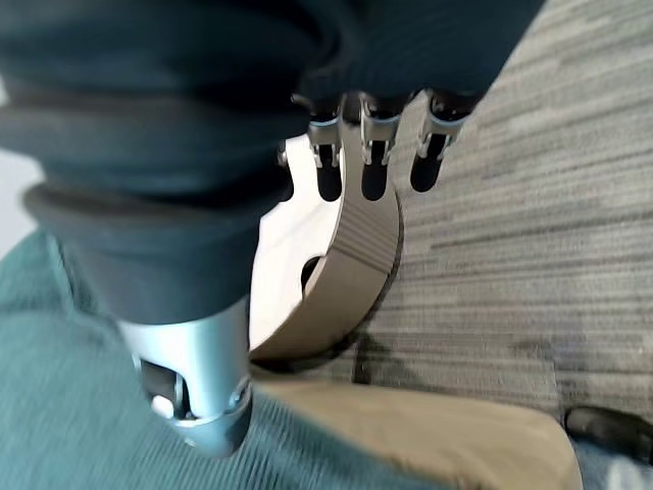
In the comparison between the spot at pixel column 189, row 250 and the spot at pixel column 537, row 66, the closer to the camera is the spot at pixel column 189, row 250.
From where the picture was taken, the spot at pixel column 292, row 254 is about 49.9cm away.
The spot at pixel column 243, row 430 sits 9.6cm from the camera.
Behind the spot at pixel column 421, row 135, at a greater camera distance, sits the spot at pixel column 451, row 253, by 47.8cm.
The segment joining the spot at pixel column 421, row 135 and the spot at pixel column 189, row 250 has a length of 13.5cm.
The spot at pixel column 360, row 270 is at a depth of 56.2cm.
